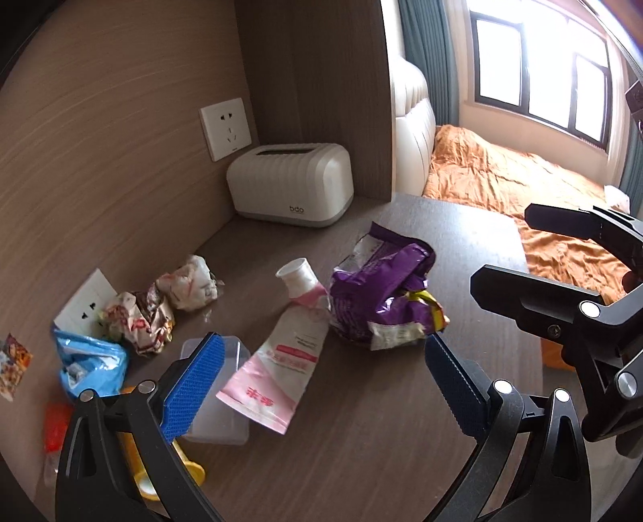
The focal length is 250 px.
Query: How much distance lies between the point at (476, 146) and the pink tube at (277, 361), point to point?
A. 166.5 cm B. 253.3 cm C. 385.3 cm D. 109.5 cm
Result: A.
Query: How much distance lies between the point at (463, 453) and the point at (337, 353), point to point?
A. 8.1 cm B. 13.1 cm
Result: B.
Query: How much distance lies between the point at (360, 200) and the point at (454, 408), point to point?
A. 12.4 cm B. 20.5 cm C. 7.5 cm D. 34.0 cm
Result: D.
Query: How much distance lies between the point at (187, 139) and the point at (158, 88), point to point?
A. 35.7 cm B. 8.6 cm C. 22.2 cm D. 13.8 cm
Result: B.
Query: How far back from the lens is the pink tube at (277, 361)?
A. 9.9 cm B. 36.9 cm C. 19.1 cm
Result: C.
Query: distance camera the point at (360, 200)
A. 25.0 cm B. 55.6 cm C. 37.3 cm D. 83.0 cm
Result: C.
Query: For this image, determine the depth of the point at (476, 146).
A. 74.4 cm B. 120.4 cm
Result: B.
